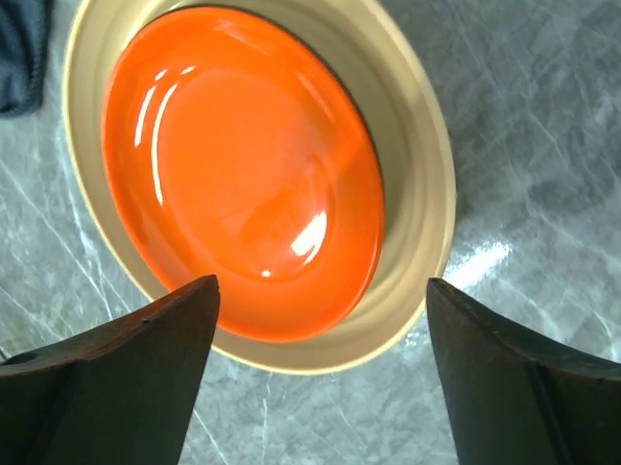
Operator: Please indicate whether the orange plate at (x=244, y=173) is to the right or left of the gripper jaws in the image.
Robot: left
Operator: If you use the tan-yellow plate at (x=343, y=24) as a reference, is the orange plate at (x=244, y=173) on the left or the right in the photo?
Robot: left
Operator: With respect to the image's vertical axis, is the orange plate at (x=244, y=173) displaced down or up from the tan-yellow plate at (x=343, y=24)?
Robot: down
